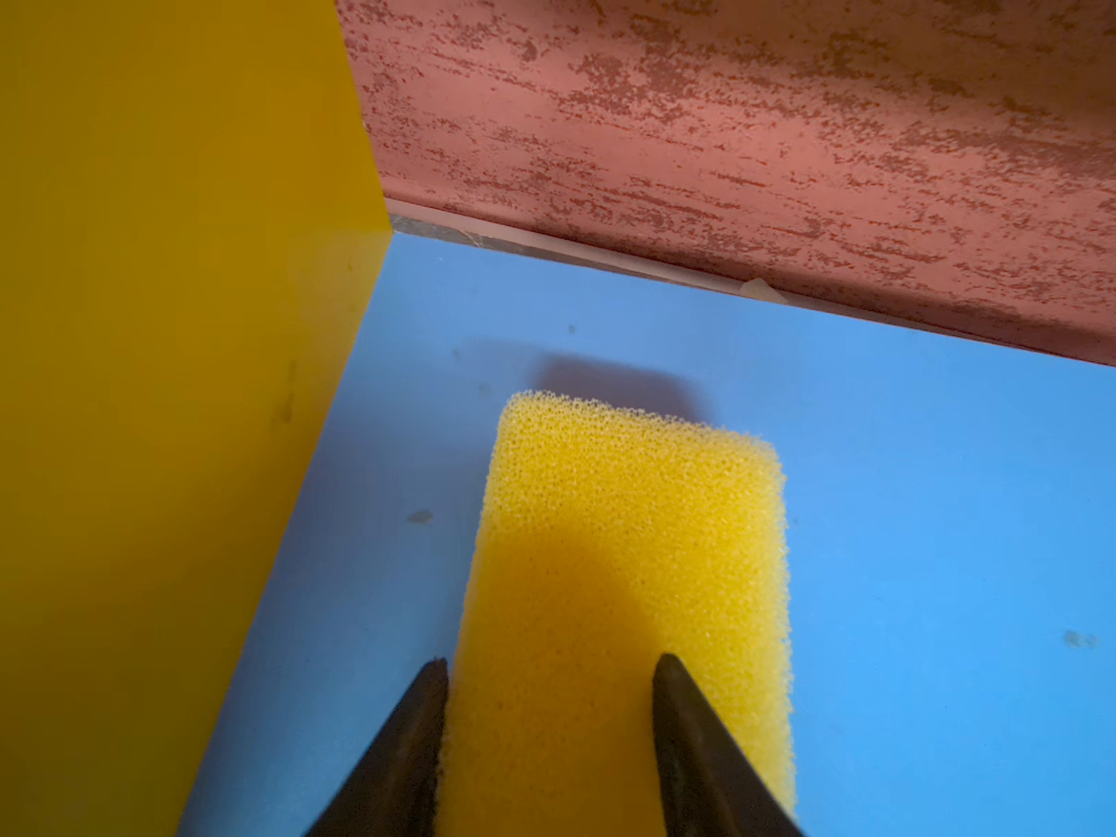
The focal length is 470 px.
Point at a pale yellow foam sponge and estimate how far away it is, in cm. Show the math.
Position in the image: (628, 562)
Edge pixels: (464, 615), (787, 615)
Size in the image = 787 - 464 = 323 px
Physical size: about 6.9 cm
Distance = focal length * physical size / size in the image = 470 * 6.9 / 323 = 10.0 cm
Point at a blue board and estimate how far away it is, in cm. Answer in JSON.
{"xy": [1004, 495], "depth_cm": 14.6}
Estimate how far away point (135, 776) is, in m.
0.085
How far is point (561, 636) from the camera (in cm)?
9.4
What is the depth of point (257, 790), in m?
0.101
